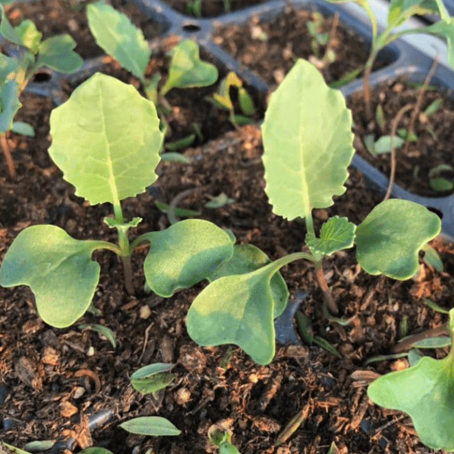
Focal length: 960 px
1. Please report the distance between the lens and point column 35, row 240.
21.2 cm from the camera.
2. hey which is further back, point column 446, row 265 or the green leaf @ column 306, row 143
Looks like point column 446, row 265.
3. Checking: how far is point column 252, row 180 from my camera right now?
Its depth is about 27.2 cm.
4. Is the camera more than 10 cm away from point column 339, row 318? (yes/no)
Yes.
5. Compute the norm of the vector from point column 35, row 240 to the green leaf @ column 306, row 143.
roughly 6.4 cm
